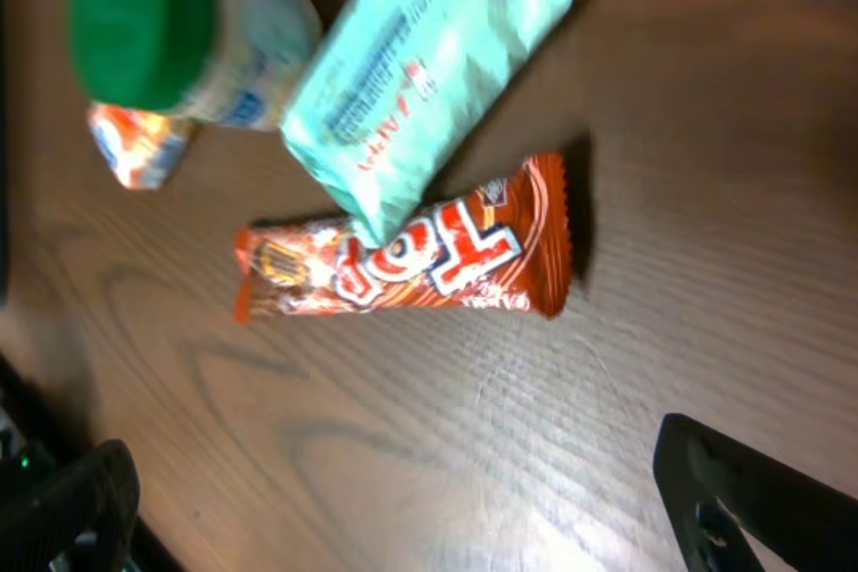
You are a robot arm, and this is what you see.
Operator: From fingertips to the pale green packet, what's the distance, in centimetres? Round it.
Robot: 13
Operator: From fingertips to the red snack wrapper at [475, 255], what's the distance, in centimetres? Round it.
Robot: 10
